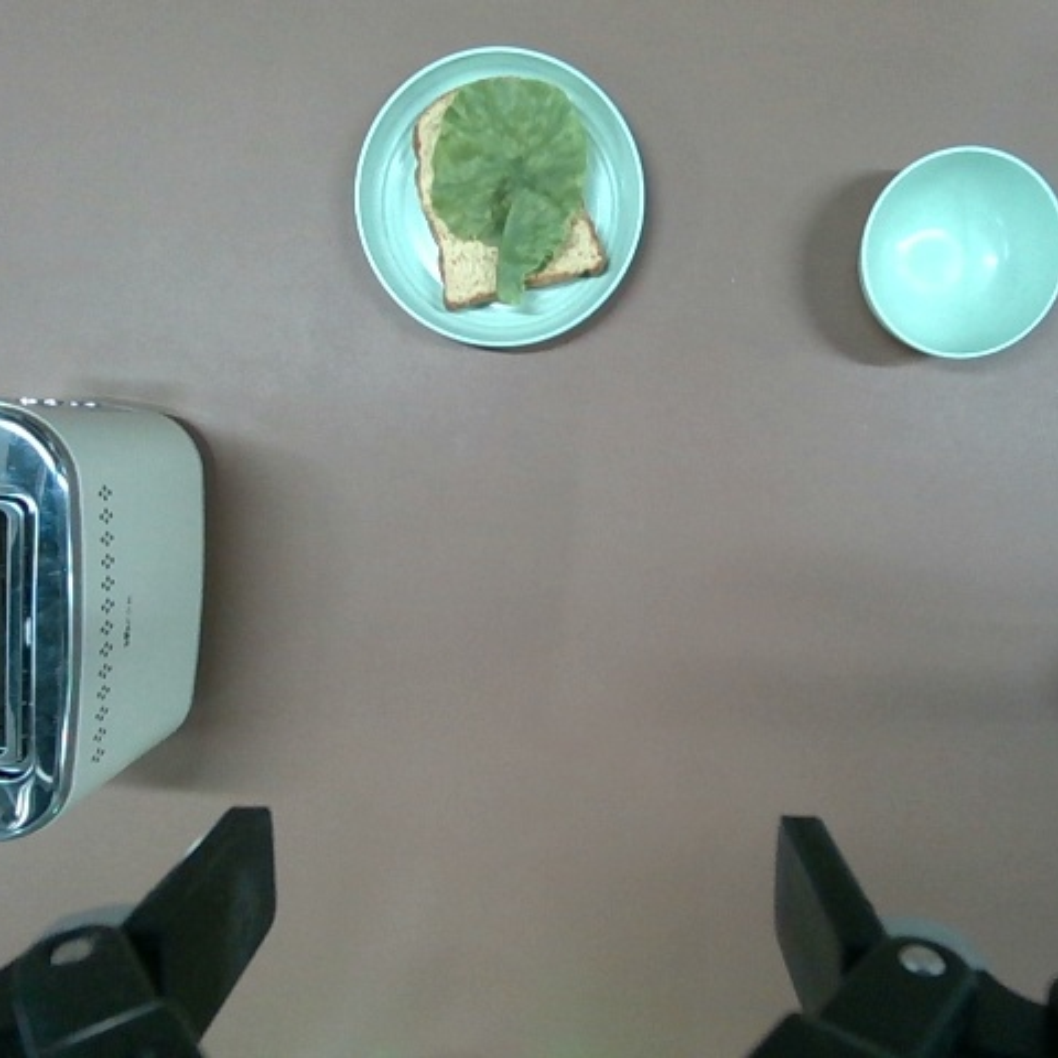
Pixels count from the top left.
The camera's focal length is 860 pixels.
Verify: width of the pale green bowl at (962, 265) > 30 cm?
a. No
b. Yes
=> a
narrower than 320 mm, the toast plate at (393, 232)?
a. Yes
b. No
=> a
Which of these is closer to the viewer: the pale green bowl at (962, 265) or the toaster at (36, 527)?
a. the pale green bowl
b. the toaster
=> b
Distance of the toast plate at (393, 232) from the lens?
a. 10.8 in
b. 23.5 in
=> b
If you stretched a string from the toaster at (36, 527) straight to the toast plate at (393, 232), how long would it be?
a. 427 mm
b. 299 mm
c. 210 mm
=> b
